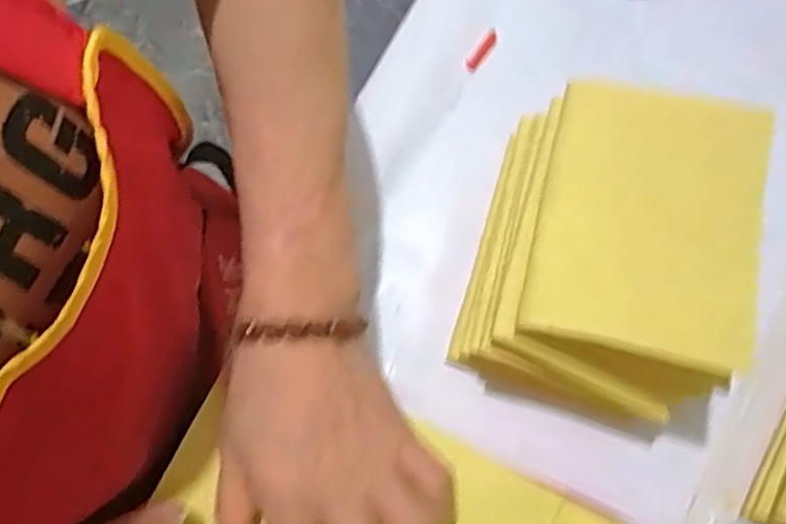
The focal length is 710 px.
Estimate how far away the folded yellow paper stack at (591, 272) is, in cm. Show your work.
Edges: (654, 89), (582, 406)
Real size ≈ 18.2 cm
Size in pixels = √((654 − 582)² + (406 − 89)²) = 325 px
Distance = focal length × real size ÷ size in pixels = 710 × 18.2 ÷ 325 = 39.8 cm
